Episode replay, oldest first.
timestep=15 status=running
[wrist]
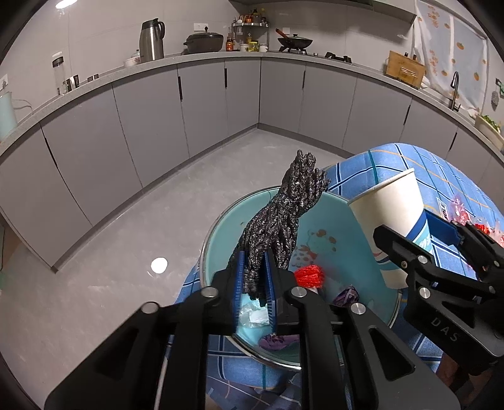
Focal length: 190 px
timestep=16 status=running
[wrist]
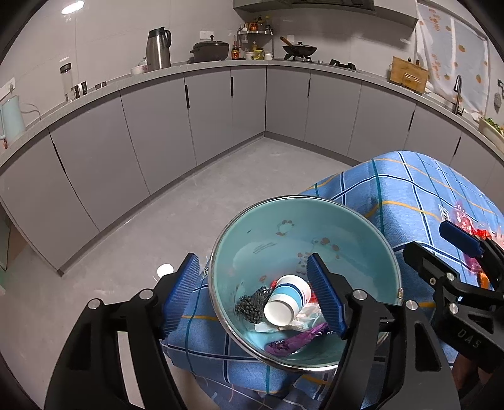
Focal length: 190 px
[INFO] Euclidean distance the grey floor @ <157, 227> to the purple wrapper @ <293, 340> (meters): 0.959
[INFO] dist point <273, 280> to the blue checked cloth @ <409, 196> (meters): 0.297
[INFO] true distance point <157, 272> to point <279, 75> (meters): 1.641
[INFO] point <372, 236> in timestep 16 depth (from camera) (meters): 0.217
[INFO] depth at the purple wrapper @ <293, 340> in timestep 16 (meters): 0.251
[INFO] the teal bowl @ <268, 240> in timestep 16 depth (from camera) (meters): 0.299
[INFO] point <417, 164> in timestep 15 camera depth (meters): 0.299
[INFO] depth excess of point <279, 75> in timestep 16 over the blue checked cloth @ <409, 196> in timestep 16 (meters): 1.101
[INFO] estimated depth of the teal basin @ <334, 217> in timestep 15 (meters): 0.259
